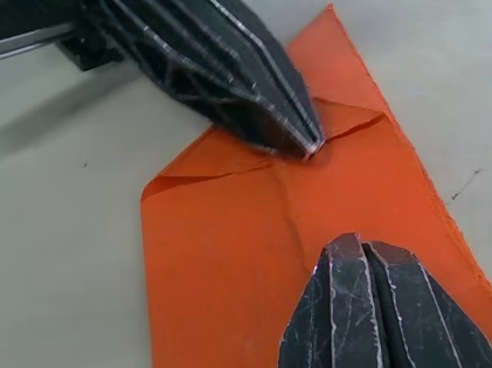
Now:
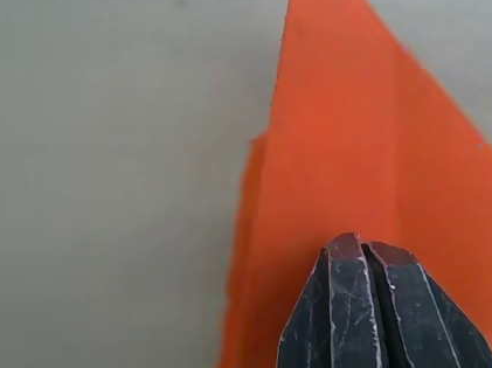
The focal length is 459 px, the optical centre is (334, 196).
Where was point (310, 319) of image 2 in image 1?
on the gripper
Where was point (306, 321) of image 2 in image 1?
on the gripper
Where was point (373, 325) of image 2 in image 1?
on the gripper
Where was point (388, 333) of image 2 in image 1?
on the gripper
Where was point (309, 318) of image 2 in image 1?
on the gripper
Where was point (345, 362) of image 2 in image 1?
on the gripper
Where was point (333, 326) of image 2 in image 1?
on the gripper
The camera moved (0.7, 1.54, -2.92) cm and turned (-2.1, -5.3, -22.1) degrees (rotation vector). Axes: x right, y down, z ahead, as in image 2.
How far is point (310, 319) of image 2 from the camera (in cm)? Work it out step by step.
Same point in image 1: it moves with the camera, so can't triangulate
Estimated depth ≈ 6.8 cm
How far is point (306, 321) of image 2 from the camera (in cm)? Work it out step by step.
Same point in image 1: it moves with the camera, so can't triangulate
Estimated depth ≈ 6.8 cm
